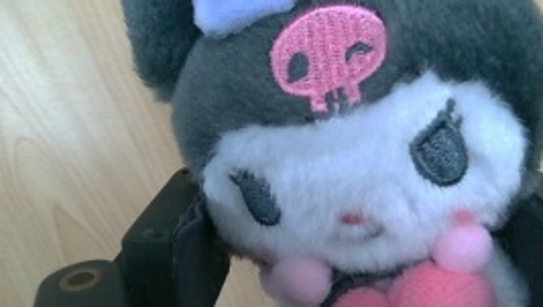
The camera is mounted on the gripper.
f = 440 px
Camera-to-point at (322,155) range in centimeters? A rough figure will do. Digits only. 7
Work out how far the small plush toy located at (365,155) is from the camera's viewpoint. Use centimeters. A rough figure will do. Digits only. 7
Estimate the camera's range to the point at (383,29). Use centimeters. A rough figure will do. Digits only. 6
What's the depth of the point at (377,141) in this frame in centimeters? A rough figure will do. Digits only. 7
